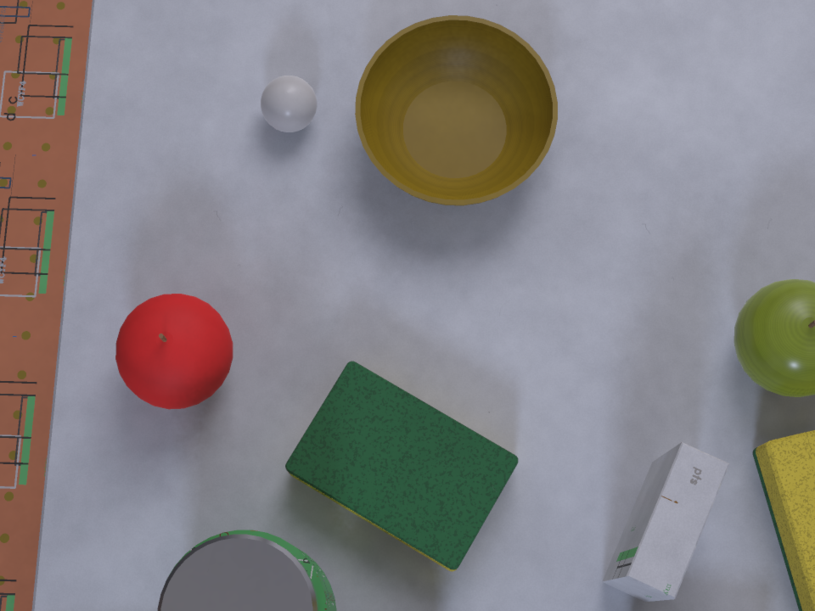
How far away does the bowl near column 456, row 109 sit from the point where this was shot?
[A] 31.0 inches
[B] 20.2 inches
[A] 31.0 inches
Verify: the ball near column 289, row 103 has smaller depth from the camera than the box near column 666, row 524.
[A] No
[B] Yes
[A] No
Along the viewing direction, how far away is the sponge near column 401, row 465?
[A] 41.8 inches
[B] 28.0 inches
[B] 28.0 inches
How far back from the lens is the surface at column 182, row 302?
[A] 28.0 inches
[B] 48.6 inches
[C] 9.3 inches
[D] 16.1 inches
[A] 28.0 inches
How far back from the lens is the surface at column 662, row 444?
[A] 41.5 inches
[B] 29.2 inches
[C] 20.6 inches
[B] 29.2 inches
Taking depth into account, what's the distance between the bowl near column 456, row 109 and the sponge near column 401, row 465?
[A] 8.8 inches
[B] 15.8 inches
[A] 8.8 inches
